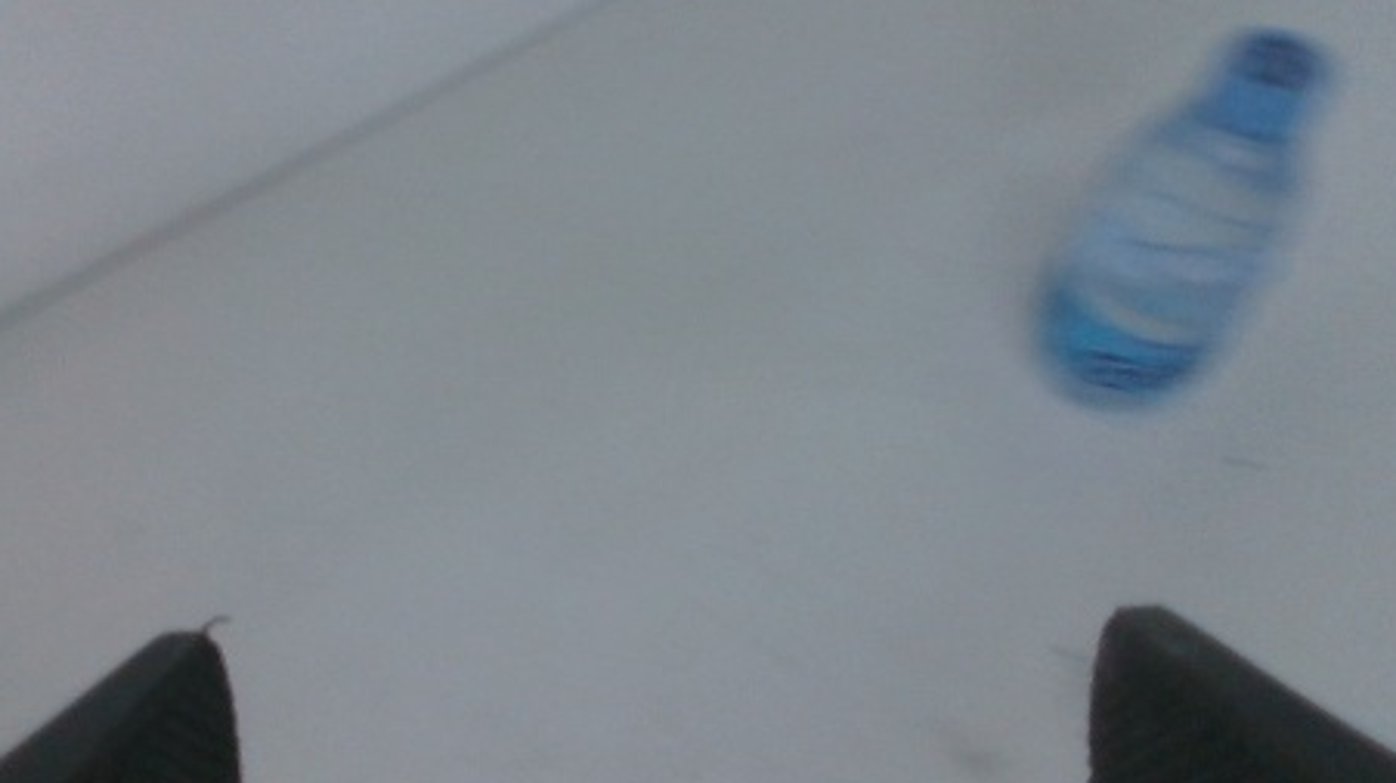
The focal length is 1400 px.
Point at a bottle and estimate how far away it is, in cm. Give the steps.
Location: (1159, 270)
Endpoints: (1106, 172), (1270, 261)
Size in pixels = sqrt((1270 - 1106)^2 + (261 - 172)^2) = 187 px
Real size: about 6.0 cm
Depth = focal length * real size / size in pixels = 1400 * 6.0 / 187 = 44.9 cm
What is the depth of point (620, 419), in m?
0.537
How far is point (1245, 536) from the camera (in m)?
0.501
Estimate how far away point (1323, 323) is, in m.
0.543
